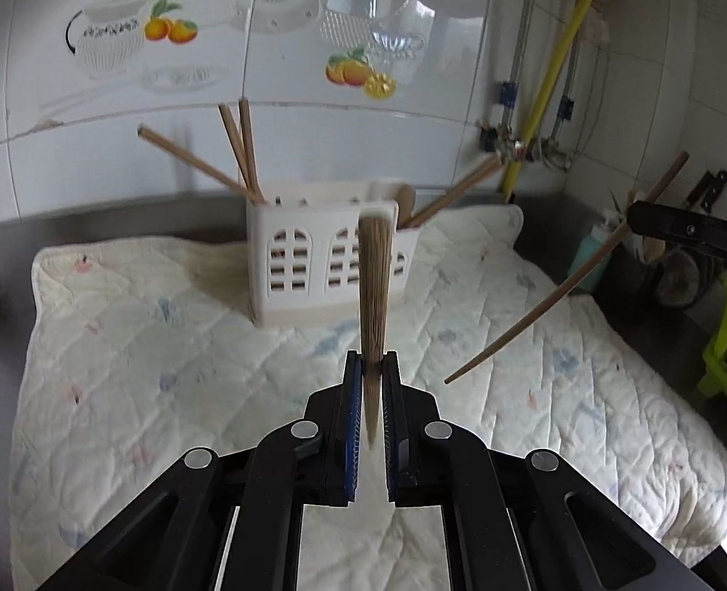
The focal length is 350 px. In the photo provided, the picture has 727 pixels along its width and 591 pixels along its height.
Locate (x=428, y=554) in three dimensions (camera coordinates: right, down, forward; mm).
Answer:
(45, 190, 197)

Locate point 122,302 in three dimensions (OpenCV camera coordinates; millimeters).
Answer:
(-298, 13, 352)

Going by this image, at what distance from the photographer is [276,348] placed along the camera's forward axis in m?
0.35

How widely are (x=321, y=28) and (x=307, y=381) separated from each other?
15.62 inches

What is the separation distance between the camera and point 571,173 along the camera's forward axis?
0.62 metres

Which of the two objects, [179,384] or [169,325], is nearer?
[179,384]

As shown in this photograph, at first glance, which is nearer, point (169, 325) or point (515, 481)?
point (515, 481)

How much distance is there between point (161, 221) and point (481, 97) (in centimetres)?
49.1

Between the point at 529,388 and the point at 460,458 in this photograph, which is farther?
the point at 529,388

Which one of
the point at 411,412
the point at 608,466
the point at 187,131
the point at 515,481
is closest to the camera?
the point at 515,481

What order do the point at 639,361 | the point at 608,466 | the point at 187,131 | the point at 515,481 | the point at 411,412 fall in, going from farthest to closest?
1. the point at 639,361
2. the point at 187,131
3. the point at 608,466
4. the point at 411,412
5. the point at 515,481

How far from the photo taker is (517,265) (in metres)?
0.58

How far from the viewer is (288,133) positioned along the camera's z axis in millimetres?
390

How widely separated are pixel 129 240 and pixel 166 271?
0.209 feet

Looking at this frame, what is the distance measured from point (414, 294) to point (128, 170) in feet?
1.34

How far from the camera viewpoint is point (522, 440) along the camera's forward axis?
28.7cm

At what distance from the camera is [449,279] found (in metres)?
0.51

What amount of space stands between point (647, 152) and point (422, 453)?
2.311 feet

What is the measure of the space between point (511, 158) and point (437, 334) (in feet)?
0.97

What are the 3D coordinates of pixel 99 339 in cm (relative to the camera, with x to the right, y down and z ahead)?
(-29.6, 5.4, 30.2)

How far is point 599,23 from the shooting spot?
1.250 feet

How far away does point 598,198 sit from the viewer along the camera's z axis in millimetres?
575

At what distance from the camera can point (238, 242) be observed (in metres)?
0.42
